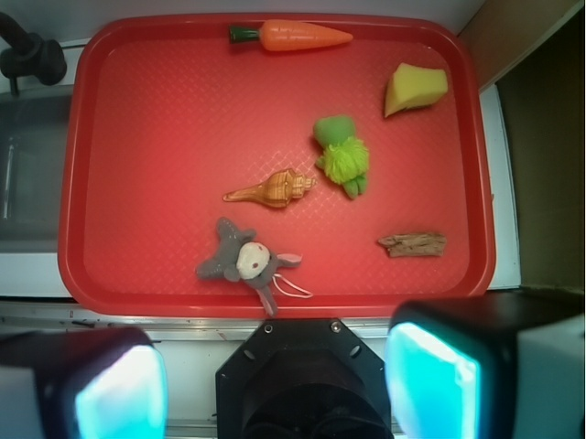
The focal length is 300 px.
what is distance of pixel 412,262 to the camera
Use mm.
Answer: 291 millimetres
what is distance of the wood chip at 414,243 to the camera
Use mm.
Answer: 280 millimetres
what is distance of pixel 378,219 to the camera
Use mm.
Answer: 295 millimetres
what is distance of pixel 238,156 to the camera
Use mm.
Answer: 298 millimetres
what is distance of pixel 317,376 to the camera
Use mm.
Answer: 206 millimetres
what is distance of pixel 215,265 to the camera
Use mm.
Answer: 263 millimetres
